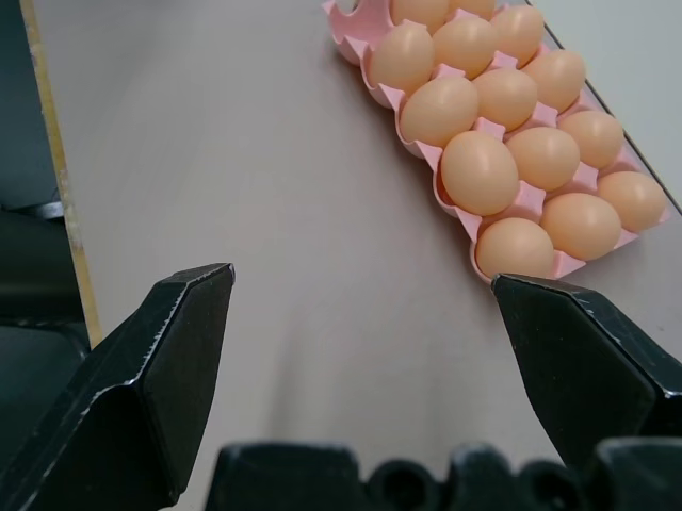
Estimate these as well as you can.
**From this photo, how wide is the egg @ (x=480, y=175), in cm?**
Approx. 3.9 cm

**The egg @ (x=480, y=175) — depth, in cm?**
Approx. 22.3 cm

